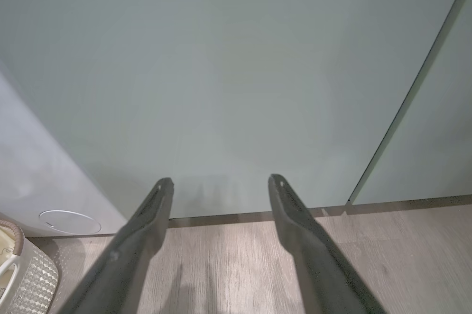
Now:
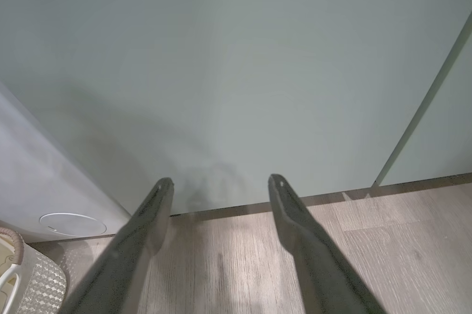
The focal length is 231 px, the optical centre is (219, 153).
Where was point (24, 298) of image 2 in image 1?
[19, 287]
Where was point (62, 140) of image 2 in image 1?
[75, 146]
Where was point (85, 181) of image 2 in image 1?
[89, 183]
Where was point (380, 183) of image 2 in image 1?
[353, 201]
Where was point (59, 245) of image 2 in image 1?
[53, 241]
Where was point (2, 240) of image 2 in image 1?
[2, 232]
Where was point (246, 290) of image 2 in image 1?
[227, 293]
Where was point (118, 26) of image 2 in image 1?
[136, 61]
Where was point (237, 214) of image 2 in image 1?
[227, 222]
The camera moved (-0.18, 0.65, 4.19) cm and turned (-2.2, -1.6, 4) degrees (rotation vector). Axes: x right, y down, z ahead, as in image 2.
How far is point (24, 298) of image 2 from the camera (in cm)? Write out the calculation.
In image 1: (19, 287)
Lens distortion: too large to triangulate
Estimated depth ~ 32.8 cm
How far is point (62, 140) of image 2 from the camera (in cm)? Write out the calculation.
In image 1: (75, 146)
Lens distortion: small
Corrected for the turn = (75, 146) rotated by (2.2, 1.6, -4) degrees = (83, 147)
Parallax in x = 83 - 62 = 21 px
Pixels from centre = 83 - 219 = -136 px
Depth = (focal length * move right - pixels from centre * move ahead) / parallax = (231 * (-0.18) - (-136) * 4.19) / 21 = (-41.58 - (-569.84)) / 21 = 528.26 / 21 = 25.2 cm
